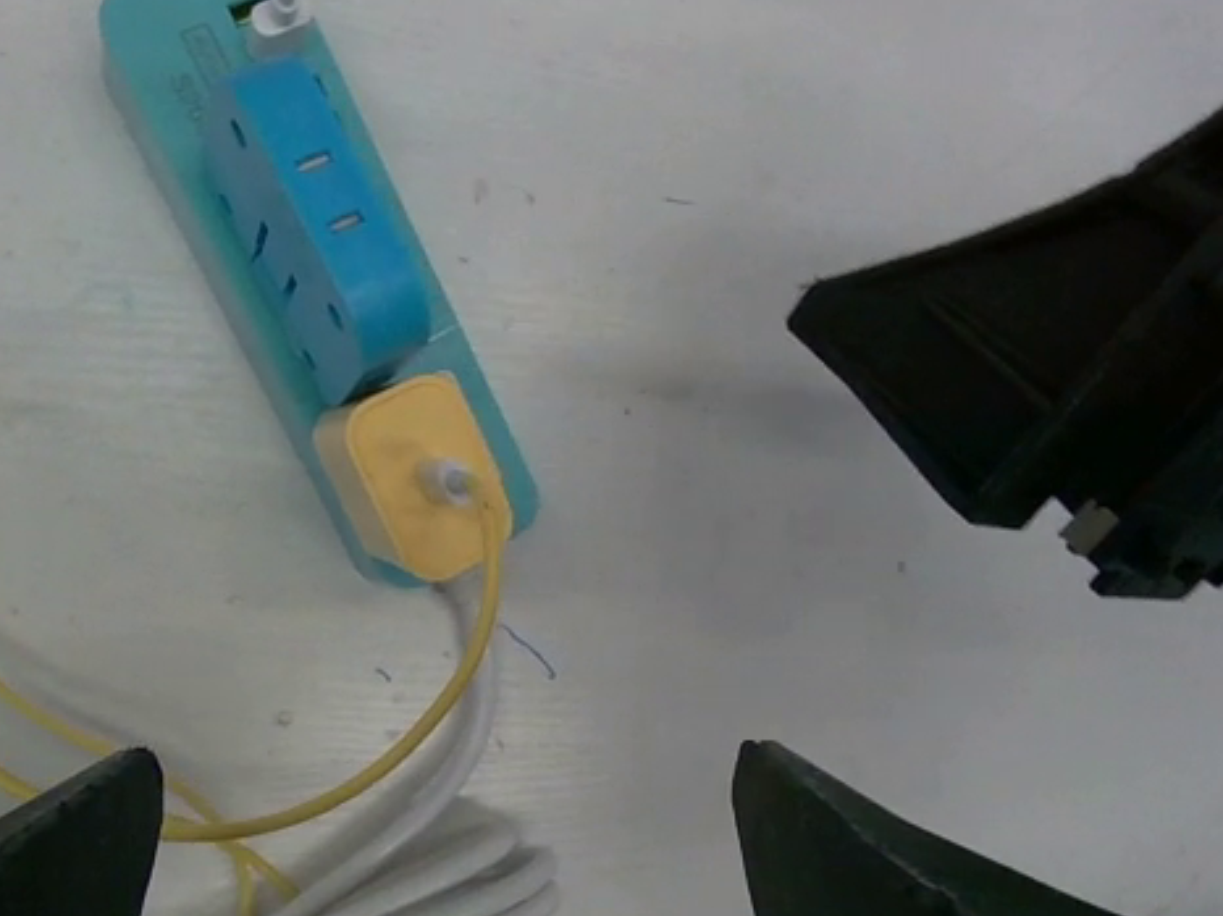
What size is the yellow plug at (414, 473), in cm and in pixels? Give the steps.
True span ≈ 4.1 cm
Edge pixels: (376, 393), (460, 571)
Span in the image = √((460 − 376)² + (571 − 393)²) = 197 px
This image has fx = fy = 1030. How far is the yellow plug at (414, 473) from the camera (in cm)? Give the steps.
Depth = focal length × true span ÷ span in the image = 1030 × 4.1 ÷ 197 = 21.4 cm
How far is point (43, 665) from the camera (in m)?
0.267
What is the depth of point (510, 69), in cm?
29.4
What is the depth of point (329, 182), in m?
0.196
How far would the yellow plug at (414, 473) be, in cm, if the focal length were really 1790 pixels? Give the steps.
Depth = focal length × true span ÷ span in the image = 1790 × 4.1 ÷ 197 = 37.3 cm
